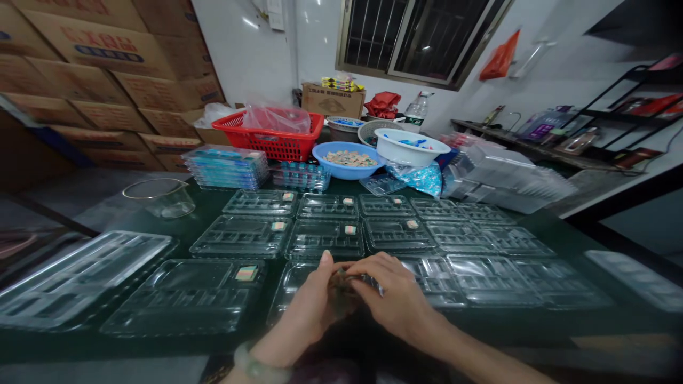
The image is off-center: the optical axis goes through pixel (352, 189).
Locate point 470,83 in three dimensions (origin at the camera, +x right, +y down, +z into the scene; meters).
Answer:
(1.136, -1.352, 1.623)

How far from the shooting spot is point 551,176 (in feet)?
1.647

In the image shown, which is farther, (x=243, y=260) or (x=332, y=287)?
(x=243, y=260)

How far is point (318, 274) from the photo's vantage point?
7.94 inches

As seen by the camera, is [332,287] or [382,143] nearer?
[332,287]

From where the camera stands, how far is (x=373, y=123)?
2.694ft

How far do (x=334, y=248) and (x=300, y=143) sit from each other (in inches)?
18.75

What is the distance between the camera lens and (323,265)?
21.1 cm

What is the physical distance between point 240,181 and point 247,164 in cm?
6.2

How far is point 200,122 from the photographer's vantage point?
1.161 m

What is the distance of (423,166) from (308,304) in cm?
54.7

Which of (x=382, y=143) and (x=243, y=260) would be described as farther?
(x=382, y=143)

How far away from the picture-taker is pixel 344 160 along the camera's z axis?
26.03 inches

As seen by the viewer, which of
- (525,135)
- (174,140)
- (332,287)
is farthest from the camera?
(525,135)

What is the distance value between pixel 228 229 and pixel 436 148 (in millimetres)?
704

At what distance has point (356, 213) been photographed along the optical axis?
0.448 meters

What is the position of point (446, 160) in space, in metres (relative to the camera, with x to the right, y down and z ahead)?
(0.394, -0.158, 0.712)

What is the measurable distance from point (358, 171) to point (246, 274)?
45.0 cm

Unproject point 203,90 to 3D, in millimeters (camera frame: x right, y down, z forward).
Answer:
(-1010, -891, 1143)

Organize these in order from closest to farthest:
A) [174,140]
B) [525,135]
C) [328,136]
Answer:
[328,136] → [174,140] → [525,135]

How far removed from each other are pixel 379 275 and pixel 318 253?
0.173m

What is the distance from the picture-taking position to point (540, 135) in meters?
1.276

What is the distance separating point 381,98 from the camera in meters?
1.196
